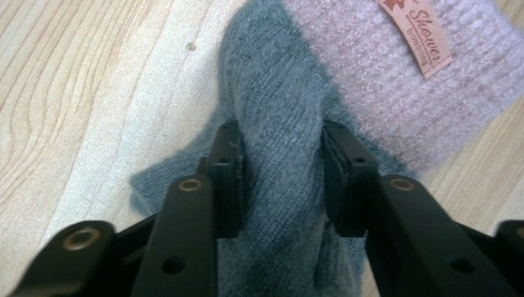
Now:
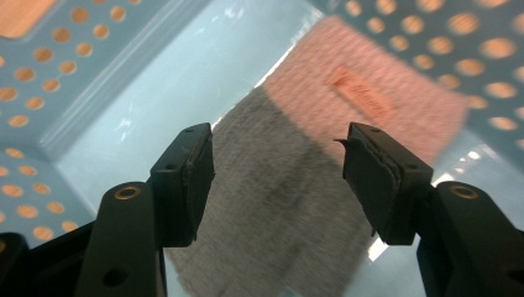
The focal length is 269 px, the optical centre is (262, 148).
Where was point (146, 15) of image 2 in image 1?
out of view
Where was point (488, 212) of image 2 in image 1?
on the gripper
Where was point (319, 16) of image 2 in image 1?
out of view
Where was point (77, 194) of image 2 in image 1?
out of view
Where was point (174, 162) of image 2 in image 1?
on the gripper
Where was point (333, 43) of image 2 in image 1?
out of view
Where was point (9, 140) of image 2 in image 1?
out of view
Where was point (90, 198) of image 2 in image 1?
out of view
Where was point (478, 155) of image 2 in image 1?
out of view
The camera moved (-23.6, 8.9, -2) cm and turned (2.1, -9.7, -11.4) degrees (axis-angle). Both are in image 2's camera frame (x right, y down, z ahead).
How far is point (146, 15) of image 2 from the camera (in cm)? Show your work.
Match in image 1: out of view, so can't triangulate
Depth ≈ 17.4 cm
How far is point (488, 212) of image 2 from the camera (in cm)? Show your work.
Match in image 1: it moves with the camera, so can't triangulate
Depth ≈ 6.2 cm
